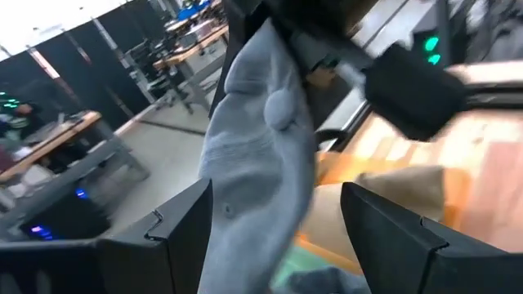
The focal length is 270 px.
does the tool need to go right to center on the hat at pixel (x=261, y=147)
Answer in JSON.
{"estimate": false}
